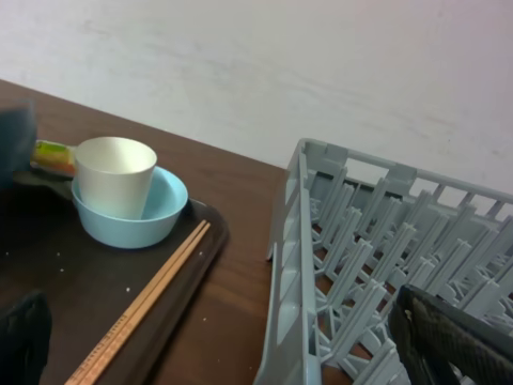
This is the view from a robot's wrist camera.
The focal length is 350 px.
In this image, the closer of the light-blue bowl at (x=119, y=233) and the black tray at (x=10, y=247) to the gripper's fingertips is the light-blue bowl.
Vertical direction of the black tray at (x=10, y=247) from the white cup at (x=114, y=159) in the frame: down
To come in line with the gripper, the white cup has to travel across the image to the right.
